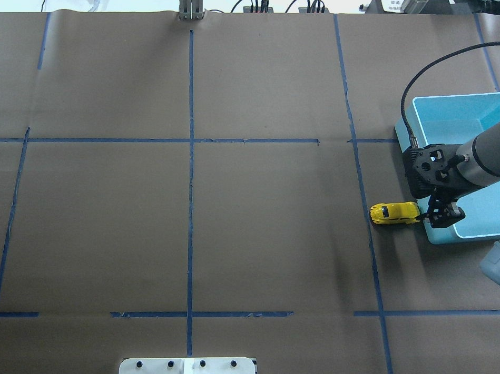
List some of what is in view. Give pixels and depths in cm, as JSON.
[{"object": "aluminium frame post", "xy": [190, 7], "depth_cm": 99.3}]
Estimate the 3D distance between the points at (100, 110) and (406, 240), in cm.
78.2
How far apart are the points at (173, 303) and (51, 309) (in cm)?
25.1
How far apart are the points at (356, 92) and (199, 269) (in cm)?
60.2
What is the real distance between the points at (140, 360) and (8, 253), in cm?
36.4
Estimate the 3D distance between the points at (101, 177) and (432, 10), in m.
1.056
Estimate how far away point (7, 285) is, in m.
0.771
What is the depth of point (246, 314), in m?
0.758
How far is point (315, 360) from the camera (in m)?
0.730
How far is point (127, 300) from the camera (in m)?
0.764
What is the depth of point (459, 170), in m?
0.576
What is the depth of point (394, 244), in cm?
81.4
